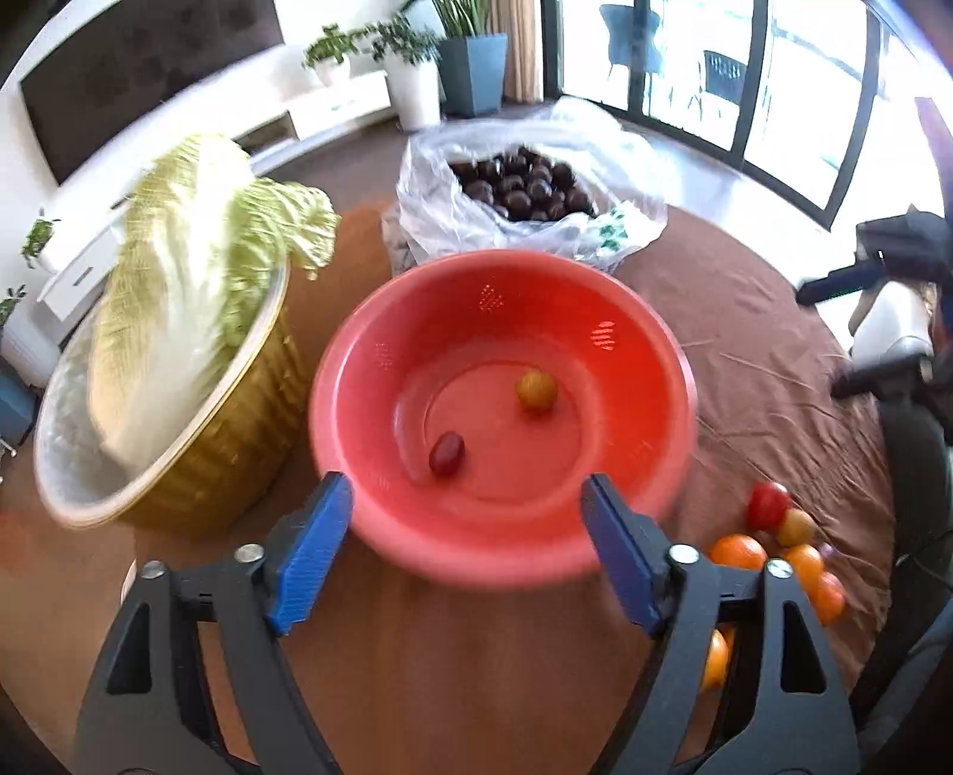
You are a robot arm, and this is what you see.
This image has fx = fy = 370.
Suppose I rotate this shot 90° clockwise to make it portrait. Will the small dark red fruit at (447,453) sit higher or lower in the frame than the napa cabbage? lower
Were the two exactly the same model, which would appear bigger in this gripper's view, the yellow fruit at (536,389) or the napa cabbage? the napa cabbage
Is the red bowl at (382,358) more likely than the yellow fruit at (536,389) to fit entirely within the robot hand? no
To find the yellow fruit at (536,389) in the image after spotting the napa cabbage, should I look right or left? right
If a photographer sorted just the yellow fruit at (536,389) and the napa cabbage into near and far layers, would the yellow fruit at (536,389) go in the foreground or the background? the background
